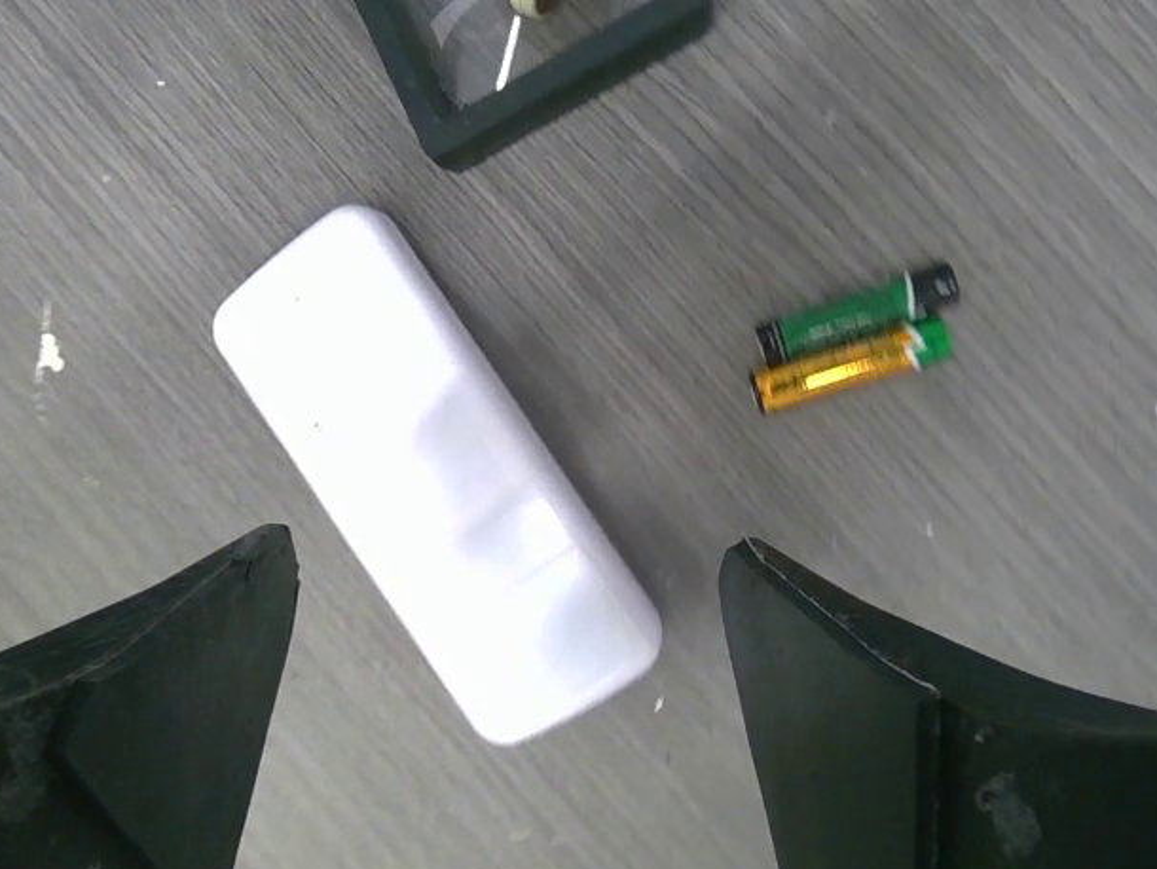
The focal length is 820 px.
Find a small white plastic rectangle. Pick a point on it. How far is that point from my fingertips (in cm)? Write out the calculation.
Where the fingertips would meet: pixel (505, 551), depth: about 14.9 cm
Small white plastic rectangle: pixel (475, 539), depth: about 19.8 cm
Ahead = object depth - fingertip depth = 19.8 - 14.9 = 4.9 cm
Right of the fingertips: about -0.8 cm
Down from the fingertips: about 0.3 cm
Straight-line distance = sqrt(ahead^2 + right^2 + down^2) = sqrt(4.9^2 + (-0.8)^2 + 0.3^2) = 5.0 cm
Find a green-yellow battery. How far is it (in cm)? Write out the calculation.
Pixel: (917, 293)
Opposite edges: (760, 348), (957, 282)
Size in pixels = sqrt((957 - 760)^2 + (348 - 282)^2) = 208 px
Real size: about 4.3 cm
Distance from the camera = focal length * real size / size in pixels = 820 * 4.3 / 208 = 17.0 cm
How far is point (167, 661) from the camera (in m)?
0.10
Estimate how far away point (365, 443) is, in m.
0.20
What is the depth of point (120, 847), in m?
0.09
